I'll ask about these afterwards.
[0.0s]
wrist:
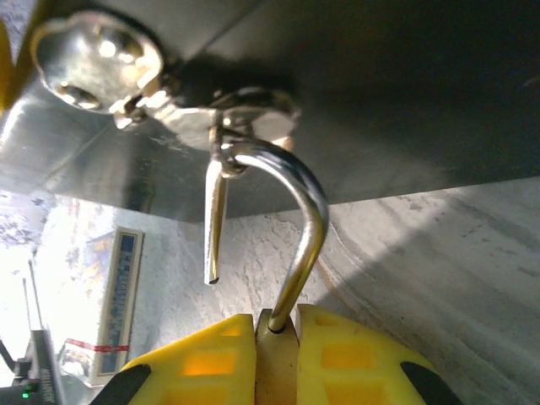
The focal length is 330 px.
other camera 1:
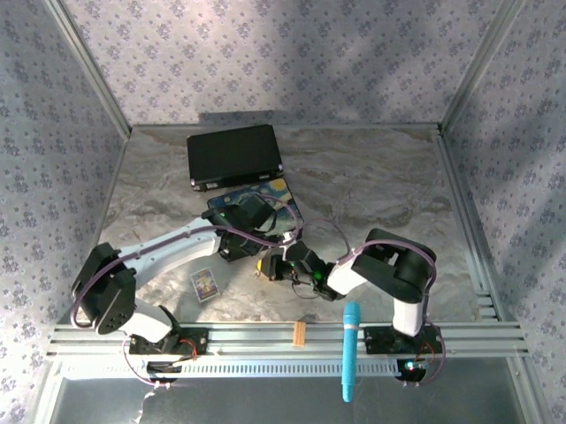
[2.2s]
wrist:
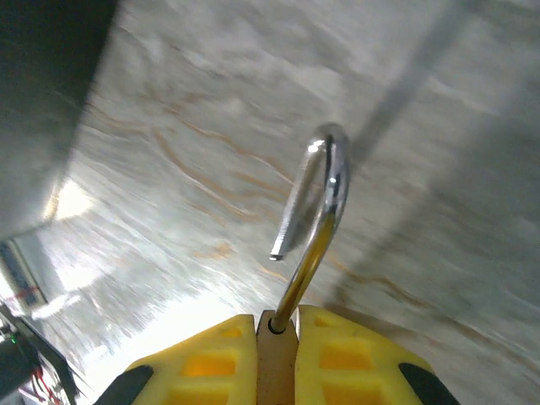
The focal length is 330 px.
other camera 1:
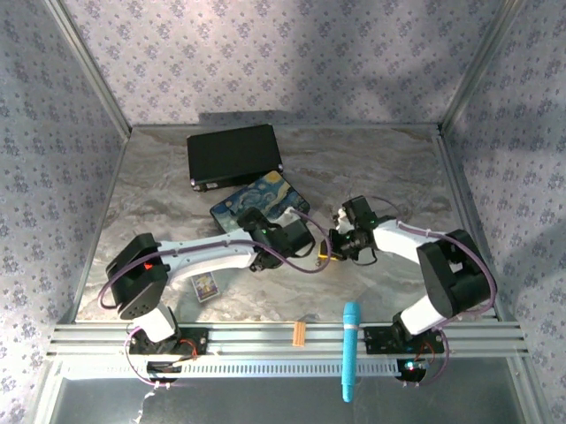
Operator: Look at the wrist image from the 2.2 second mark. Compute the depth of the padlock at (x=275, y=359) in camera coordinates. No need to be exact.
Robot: 7 cm.
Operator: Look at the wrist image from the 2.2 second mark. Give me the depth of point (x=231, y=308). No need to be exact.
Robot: 13 cm.
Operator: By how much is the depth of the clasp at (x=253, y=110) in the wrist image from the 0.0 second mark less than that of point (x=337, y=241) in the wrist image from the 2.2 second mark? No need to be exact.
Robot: 3 cm.
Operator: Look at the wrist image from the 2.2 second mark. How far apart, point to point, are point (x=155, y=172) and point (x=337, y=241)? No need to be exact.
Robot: 8 cm.
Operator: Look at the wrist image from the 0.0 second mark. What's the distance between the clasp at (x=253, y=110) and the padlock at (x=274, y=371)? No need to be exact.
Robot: 5 cm.
